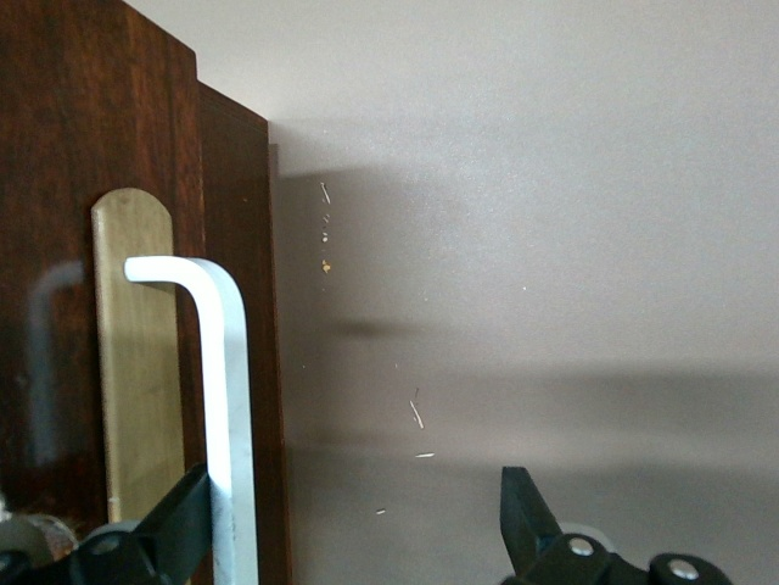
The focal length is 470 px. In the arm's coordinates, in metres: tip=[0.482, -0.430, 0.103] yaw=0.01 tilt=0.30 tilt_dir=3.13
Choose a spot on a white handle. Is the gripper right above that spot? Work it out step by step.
White handle: at (212, 287)
Spot straight below the gripper: (433, 388)
Error right in the picture ≈ -0.030 m
Error up in the picture ≈ 0.068 m
Picture right, in the arm's axes = (cos(yaw), sin(yaw)) = (cos(0.01), sin(0.01)) = (1.000, 0.010)
Picture up, in the arm's axes = (-sin(yaw), cos(yaw)) = (-0.010, 1.000)
Move = error right × picture right + error up × picture up = -0.030 × (1.000, 0.010) + 0.068 × (-0.010, 1.000) = (-0.031, 0.068) m
Target = tip + move = (0.482, -0.430) + (-0.031, 0.068) = (0.451, -0.362) m
Distance to move = √((-0.031)² + 0.068²) = 0.075 m
Lined up (within 0.02 m)? 0.075 ≥ 0.02, so no
